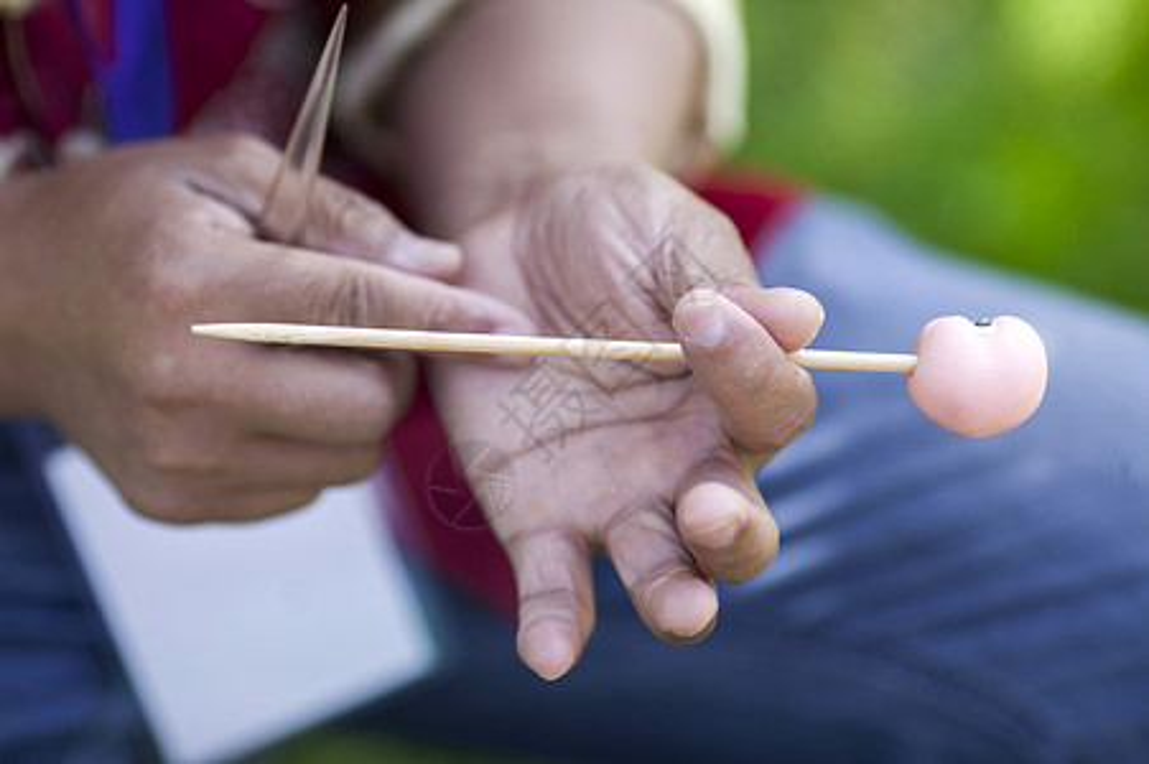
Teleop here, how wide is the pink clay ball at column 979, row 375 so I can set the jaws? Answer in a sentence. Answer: It measures about 0.029 m.
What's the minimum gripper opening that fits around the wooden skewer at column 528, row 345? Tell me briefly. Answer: Around 0.003 m, I'd say.
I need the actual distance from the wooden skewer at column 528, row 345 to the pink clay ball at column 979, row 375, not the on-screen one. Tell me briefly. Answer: roughly 0.096 m
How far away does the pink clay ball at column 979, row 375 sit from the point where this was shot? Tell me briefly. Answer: Somewhere near 0.354 m.
